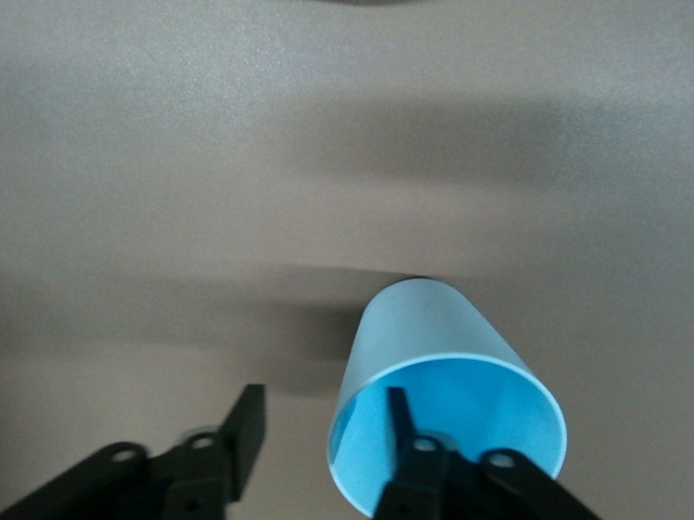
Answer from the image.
From this vantage point, how far off is the smooth matt plastic blue cup seen at [444, 407] in millimetres? No need to be exact. Say it as you would aloud.
One hundred ninety-seven millimetres

From this vantage point, how far off is the point at [313, 173] in millimetres? No need to be exact. Say it as you would aloud.
One hundred eighty-six millimetres

From this vantage point, how far off is the point at [123, 492] in millimetres? No need to be exact. Say it as you would aloud.
One hundred two millimetres

From this vantage point, how far off is the point at [405, 169] in millimetres? No need to be exact. Say it as you would aloud.
One hundred eighty-four millimetres

From this vantage point, how far off is the point at [125, 256] in millimetres? No need to be exact. Say it as you would aloud.
Two hundred three millimetres

From this vantage point, how far off is the point at [525, 425] in millimetres? No need to be exact. Say it as you would aloud.
One hundred fifty-three millimetres

what is distance of the point at [426, 454] to the camera
I need it in millimetres. No need to be exact. Say it as you would aloud.
One hundred twelve millimetres

distance from camera to the point at [182, 328] in millimetres? No need to be exact. Say it as you would aloud.
Two hundred seventeen millimetres

